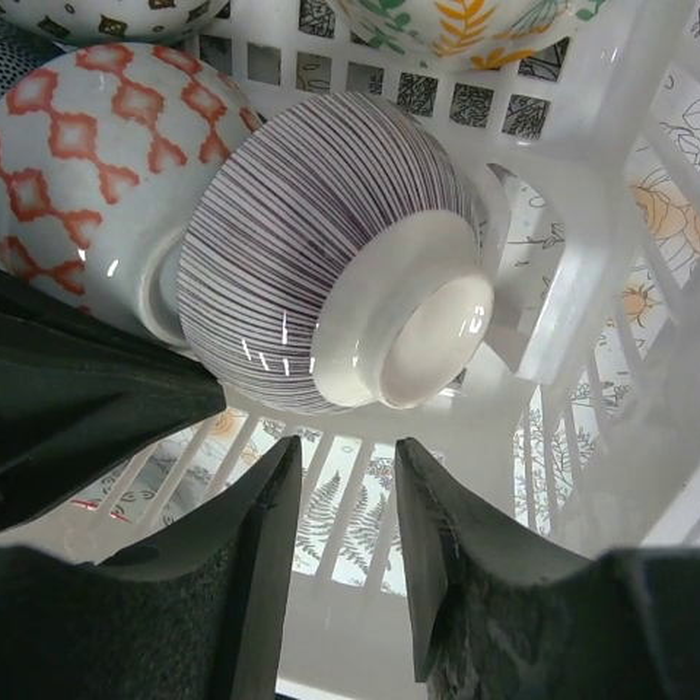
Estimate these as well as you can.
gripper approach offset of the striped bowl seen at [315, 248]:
4.2 centimeters
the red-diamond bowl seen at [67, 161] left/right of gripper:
left
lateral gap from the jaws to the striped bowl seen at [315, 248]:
left by 0.9 centimeters
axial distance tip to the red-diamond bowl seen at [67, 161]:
6.7 centimeters
